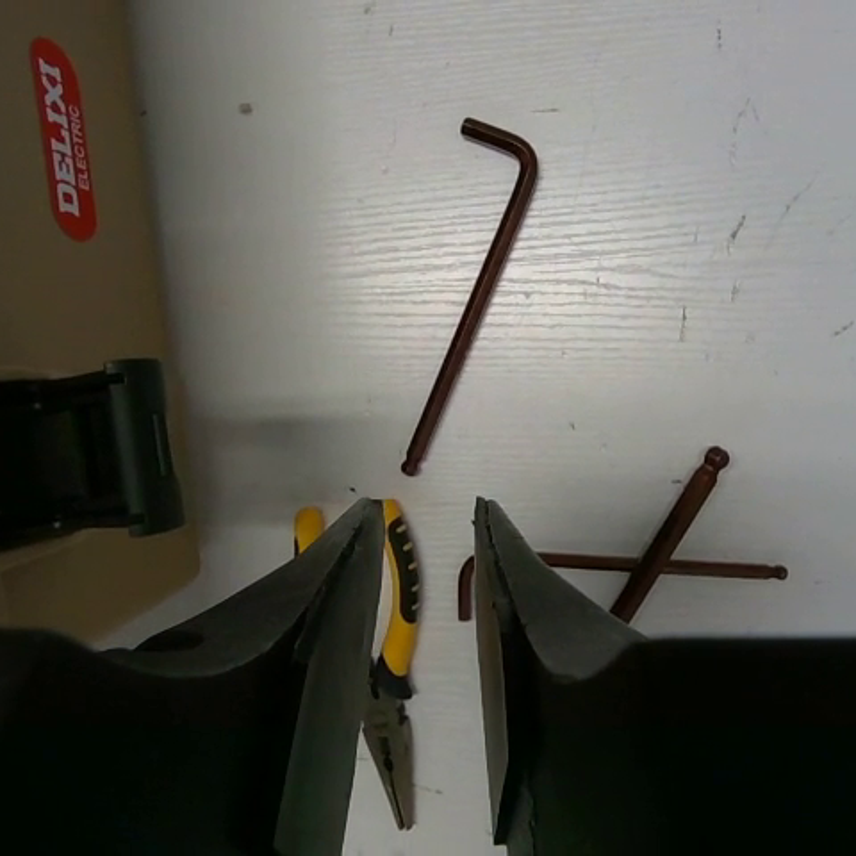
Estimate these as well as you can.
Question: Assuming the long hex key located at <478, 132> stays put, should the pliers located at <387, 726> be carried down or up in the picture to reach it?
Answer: up

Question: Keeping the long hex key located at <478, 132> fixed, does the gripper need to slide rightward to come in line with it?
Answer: yes

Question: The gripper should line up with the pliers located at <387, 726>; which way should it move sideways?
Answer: left

